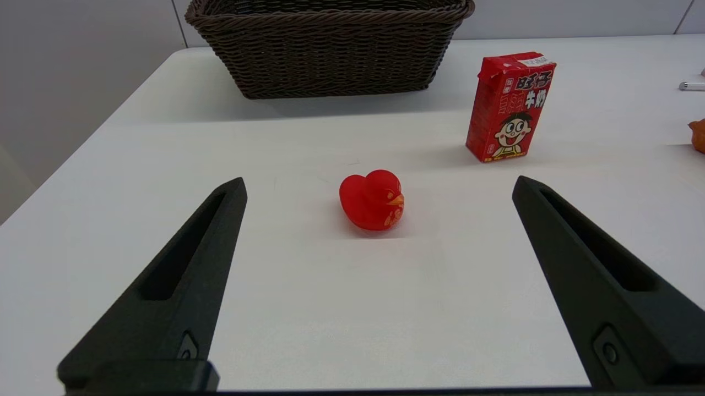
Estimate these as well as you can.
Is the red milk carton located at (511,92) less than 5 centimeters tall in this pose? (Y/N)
N
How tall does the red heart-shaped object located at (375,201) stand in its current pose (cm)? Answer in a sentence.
In this pose, the height of the red heart-shaped object located at (375,201) is 3.7 centimeters.
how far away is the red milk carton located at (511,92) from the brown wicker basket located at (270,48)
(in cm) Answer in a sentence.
The distance of the brown wicker basket located at (270,48) from the red milk carton located at (511,92) is about 24.0 centimeters.
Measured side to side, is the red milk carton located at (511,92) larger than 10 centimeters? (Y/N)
N
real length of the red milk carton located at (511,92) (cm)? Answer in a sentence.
The estimated length of the red milk carton located at (511,92) is 9.1 centimeters.
